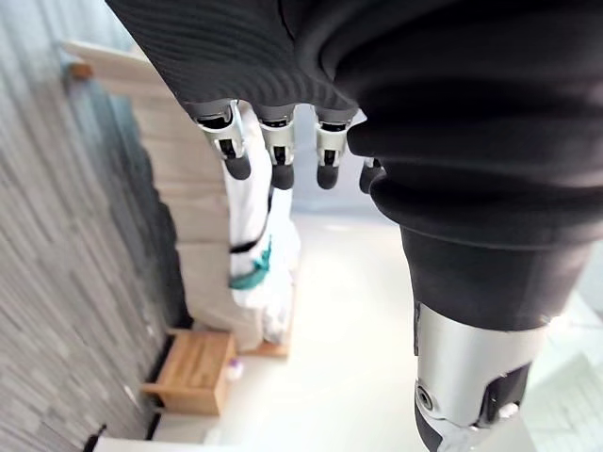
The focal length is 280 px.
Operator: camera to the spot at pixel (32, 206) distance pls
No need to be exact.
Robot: 0.87m.
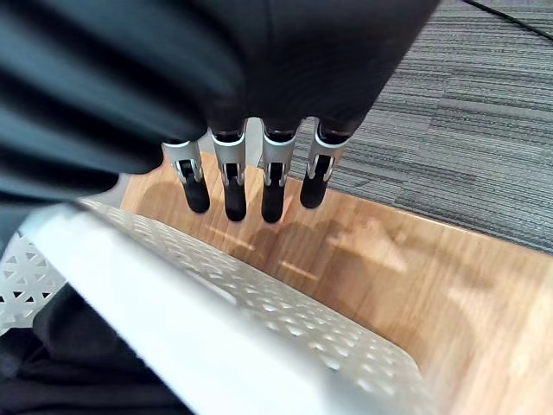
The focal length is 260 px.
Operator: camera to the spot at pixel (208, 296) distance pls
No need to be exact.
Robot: 0.08m.
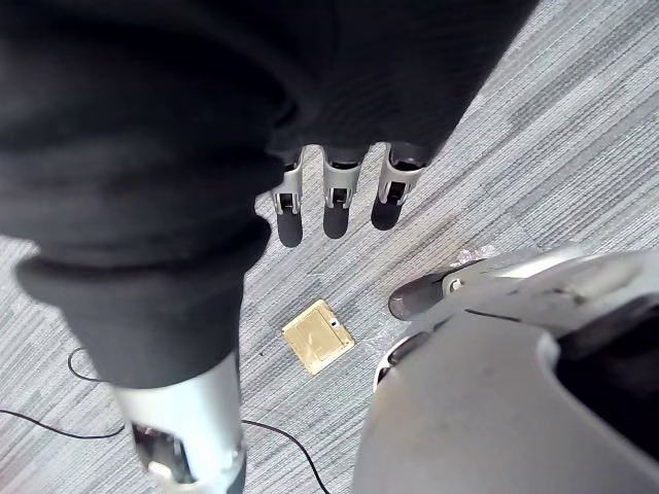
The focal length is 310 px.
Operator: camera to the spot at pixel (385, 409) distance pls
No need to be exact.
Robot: 0.11m.
